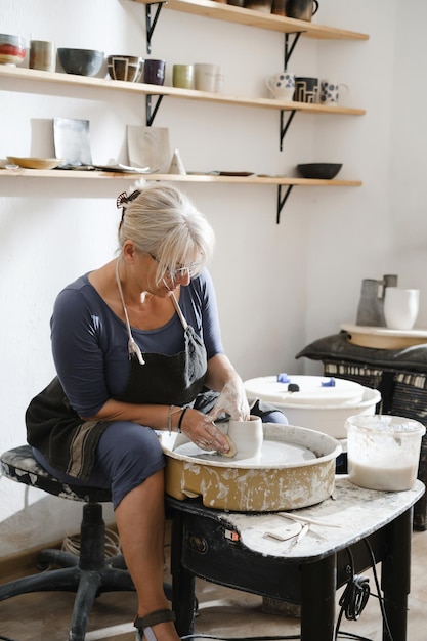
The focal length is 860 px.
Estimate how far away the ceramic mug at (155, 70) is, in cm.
302.0
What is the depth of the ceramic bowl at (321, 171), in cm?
376.0
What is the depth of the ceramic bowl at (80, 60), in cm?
276.4
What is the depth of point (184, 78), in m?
3.13
